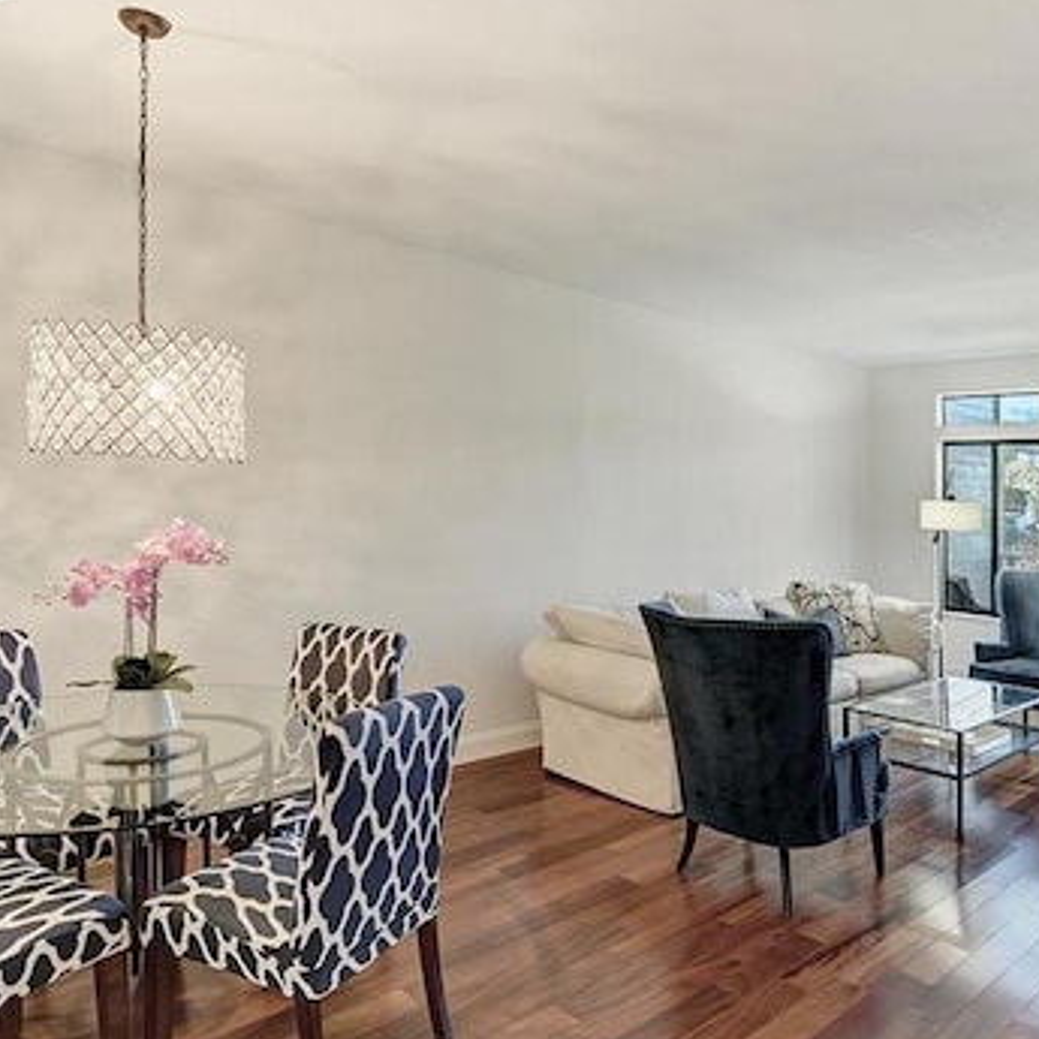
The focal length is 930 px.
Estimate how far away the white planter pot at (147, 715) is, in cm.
256.1
